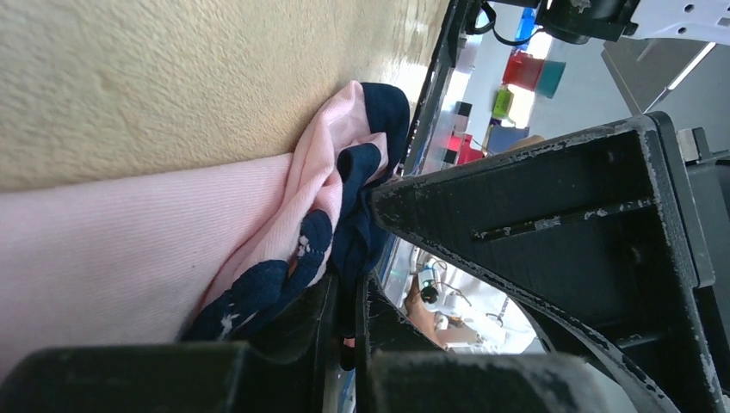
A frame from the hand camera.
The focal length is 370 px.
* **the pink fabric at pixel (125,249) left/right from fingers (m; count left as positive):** 0.032
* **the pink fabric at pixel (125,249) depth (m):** 0.059
